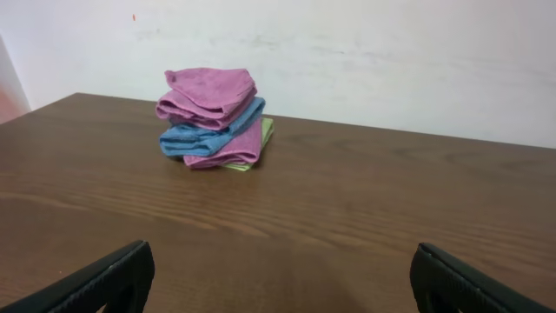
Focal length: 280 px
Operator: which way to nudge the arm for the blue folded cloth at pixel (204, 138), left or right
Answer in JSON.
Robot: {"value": "left"}
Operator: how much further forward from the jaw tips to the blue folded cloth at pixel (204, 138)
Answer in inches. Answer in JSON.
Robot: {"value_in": 11.6}
